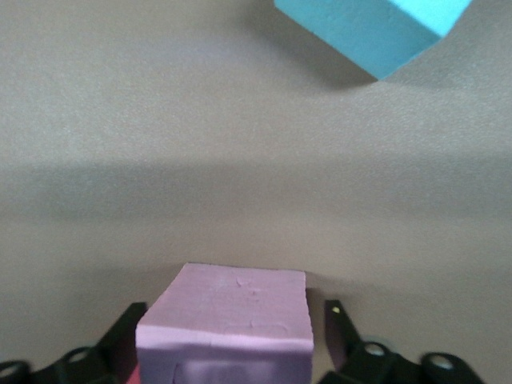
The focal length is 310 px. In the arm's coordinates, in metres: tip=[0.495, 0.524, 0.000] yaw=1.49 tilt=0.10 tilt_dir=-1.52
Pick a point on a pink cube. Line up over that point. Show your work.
Pink cube: at (227, 320)
Where the gripper would land: (238, 304)
Gap right in the image ≈ 0.005 m (as if seen from straight overhead; perspective puts the point's pixel left of the landing spot)
Gap up in the image ≈ 0.021 m (as if seen from straight overhead; perspective puts the point's pixel below the landing spot)
Image right, in the arm's axes = (cos(yaw), sin(yaw)) = (cos(1.49), sin(1.49)) = (0.081, 0.997)
Image up, in the arm's axes = (-sin(yaw), cos(yaw)) = (-0.997, 0.081)
Move = gap right · image right + gap up · image up = 0.005 · (0.081, 0.997) + 0.021 · (-0.997, 0.081) = (-0.021, 0.007) m
Goal = tip + move = (0.495, 0.524) + (-0.021, 0.007) = (0.474, 0.531) m
Distance to move = √((-0.021)² + 0.007²) = 0.022 m
Lined up before moving (within 0.02 m)? 0.022 ≥ 0.02, so no
